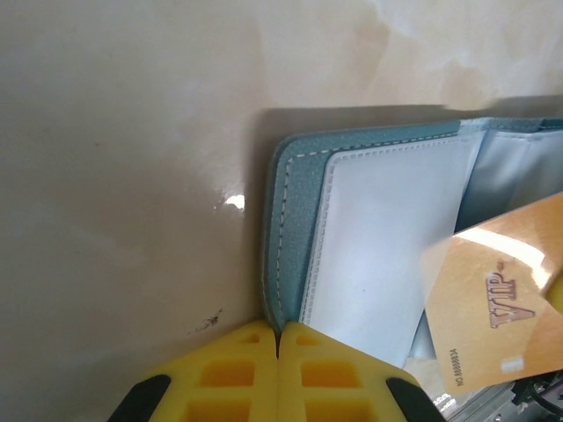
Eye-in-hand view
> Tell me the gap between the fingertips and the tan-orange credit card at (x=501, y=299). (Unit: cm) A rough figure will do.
8 cm
